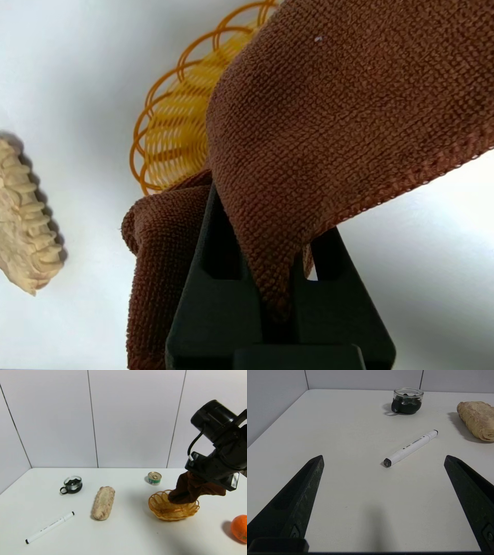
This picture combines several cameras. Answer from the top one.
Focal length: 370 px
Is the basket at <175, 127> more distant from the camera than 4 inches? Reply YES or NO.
YES
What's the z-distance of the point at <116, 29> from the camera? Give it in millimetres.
313 millimetres
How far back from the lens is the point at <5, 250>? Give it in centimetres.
33.7 centimetres
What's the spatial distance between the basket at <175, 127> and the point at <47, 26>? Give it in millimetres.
175 millimetres
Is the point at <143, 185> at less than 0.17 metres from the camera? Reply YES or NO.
NO
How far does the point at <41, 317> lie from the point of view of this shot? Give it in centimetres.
40.4 centimetres
